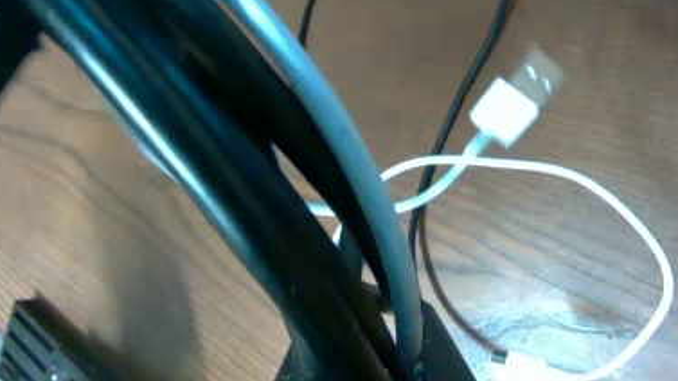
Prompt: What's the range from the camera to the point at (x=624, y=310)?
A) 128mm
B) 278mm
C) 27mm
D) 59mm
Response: B

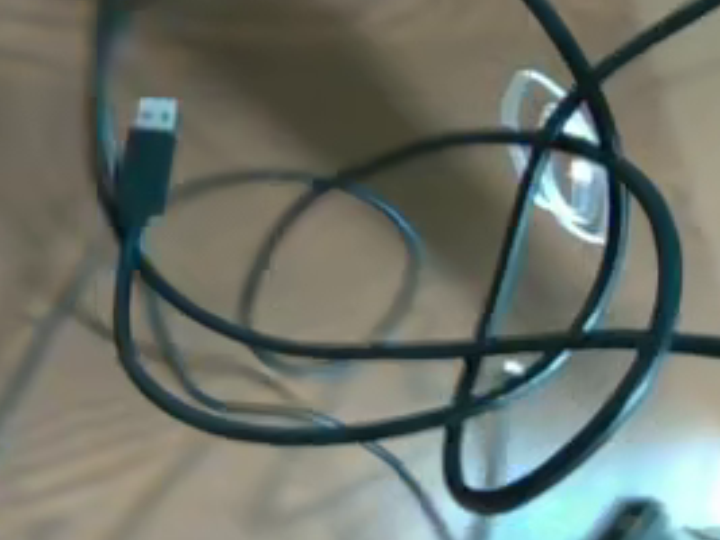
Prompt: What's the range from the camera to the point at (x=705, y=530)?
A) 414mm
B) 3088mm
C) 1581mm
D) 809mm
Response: D

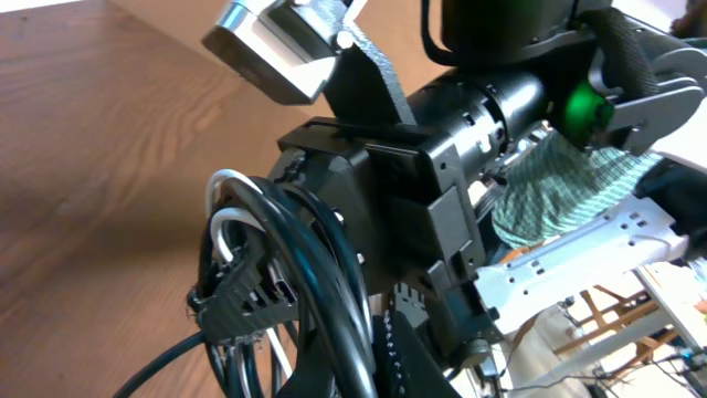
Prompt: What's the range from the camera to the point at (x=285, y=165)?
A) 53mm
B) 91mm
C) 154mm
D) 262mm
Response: C

